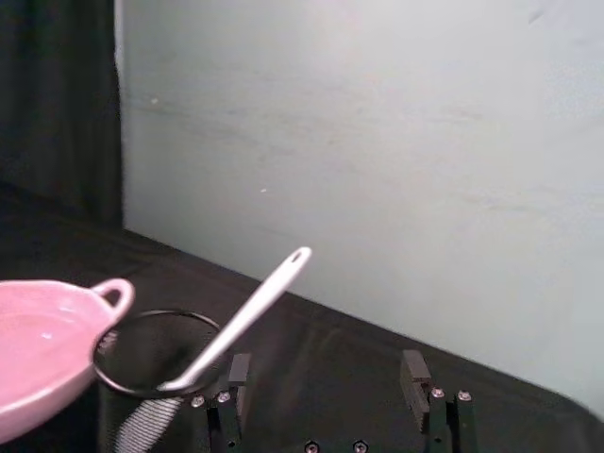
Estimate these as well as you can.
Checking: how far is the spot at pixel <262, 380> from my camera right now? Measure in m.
Around 0.386 m.
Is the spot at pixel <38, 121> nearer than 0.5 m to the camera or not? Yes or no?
No.
